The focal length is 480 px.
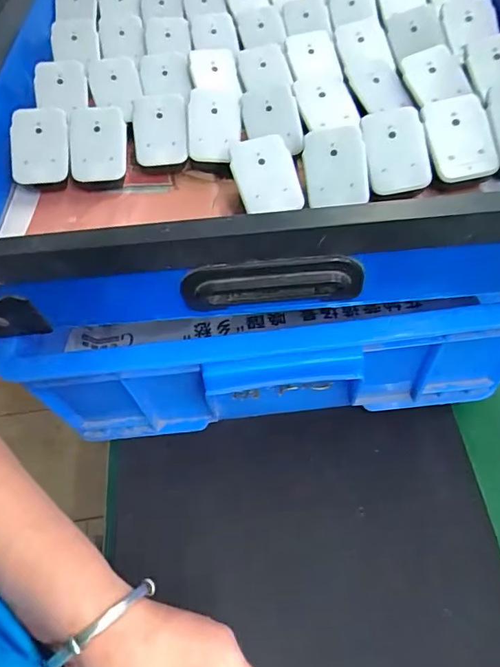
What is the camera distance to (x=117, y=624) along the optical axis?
8.75 inches

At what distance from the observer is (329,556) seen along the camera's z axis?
378 mm

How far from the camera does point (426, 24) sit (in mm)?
435

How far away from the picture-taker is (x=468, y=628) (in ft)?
1.11

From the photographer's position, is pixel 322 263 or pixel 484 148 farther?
pixel 484 148

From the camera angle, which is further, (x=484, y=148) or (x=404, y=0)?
(x=404, y=0)

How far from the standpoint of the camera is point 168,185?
1.351 feet

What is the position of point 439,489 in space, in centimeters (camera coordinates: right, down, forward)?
(15.7, 13.0, 39.4)

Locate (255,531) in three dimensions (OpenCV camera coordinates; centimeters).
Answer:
(0.5, 16.3, 39.1)

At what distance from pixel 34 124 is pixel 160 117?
10.1cm

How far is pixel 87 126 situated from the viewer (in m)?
0.40

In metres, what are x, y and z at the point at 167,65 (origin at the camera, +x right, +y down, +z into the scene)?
(-0.078, -0.252, 0.452)

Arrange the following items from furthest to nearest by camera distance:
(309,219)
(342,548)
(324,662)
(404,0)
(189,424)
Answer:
(404,0), (189,424), (342,548), (324,662), (309,219)

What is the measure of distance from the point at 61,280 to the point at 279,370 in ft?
0.50

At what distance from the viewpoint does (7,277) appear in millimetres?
273

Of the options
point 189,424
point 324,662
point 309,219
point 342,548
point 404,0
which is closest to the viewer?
point 309,219

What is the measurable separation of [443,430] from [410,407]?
0.03m

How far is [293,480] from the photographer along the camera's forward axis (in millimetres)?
405

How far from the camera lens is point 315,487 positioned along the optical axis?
1.315 feet

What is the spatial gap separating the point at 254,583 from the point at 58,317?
9.93 inches

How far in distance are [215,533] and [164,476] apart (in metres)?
0.06

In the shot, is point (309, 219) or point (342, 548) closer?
point (309, 219)

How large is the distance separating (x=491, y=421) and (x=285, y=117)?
324mm
